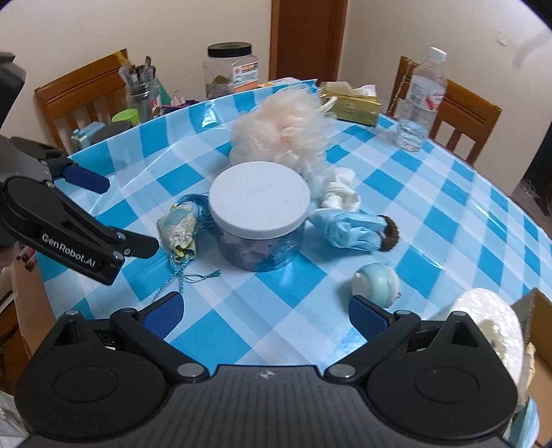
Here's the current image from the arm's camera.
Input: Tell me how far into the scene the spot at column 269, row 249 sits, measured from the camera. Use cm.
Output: About 24.8 cm
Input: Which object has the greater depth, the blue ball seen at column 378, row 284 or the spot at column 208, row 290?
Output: The spot at column 208, row 290
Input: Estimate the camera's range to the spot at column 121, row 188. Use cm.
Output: About 35.1 cm
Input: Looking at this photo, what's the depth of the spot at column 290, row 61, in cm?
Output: About 160.8 cm
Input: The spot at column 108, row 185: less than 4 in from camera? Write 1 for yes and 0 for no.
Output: 0
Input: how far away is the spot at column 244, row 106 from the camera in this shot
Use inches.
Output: About 19.6 in
